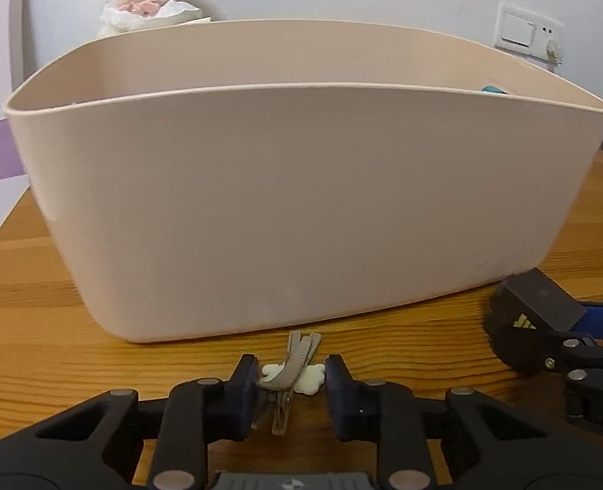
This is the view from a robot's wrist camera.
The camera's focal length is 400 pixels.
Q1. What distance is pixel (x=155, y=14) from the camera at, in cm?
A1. 41.7 cm.

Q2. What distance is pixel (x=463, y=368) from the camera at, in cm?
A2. 17.4 cm.

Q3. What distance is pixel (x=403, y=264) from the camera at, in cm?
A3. 17.0 cm.

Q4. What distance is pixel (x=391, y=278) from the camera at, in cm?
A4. 17.6 cm.

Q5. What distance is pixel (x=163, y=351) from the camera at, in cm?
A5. 17.5 cm.

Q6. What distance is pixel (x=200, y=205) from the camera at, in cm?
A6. 12.3 cm.

